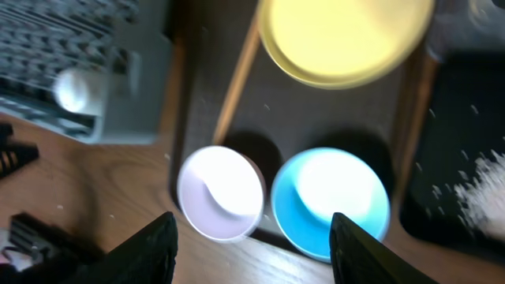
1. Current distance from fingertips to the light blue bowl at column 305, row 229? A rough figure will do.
24 centimeters.
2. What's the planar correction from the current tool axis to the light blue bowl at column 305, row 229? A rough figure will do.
Right by 7 centimeters, then down by 16 centimeters.
